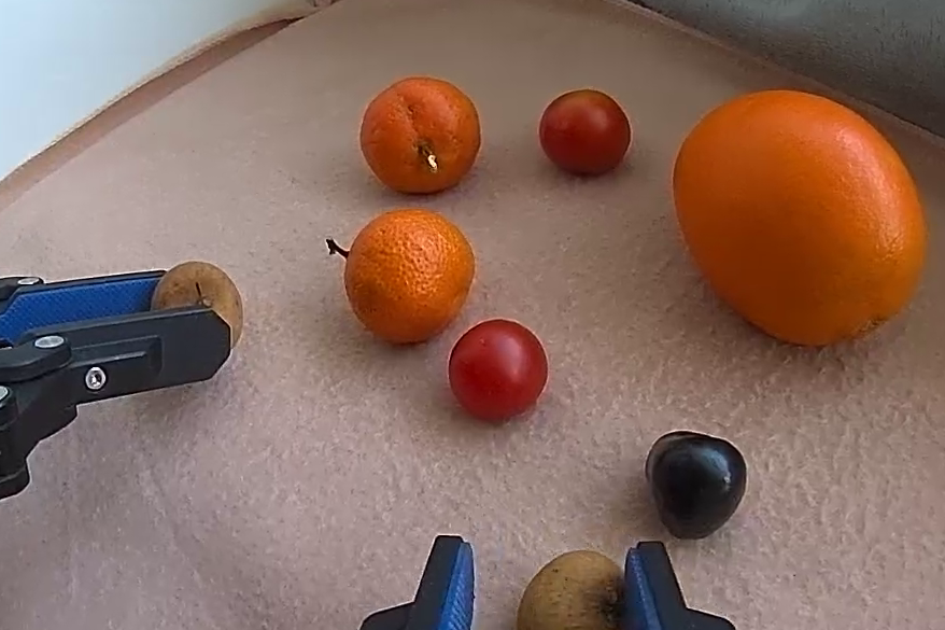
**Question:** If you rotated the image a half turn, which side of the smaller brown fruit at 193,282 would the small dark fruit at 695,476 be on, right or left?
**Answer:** left

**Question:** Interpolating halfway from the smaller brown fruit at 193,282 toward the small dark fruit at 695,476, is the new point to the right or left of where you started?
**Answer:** right

